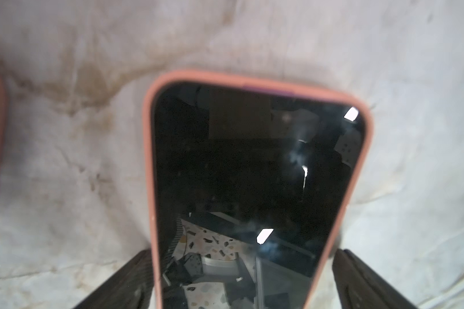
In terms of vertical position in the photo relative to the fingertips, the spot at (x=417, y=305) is further down.
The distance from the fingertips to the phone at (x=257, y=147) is 2 inches.
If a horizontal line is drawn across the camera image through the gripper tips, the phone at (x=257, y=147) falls above it.
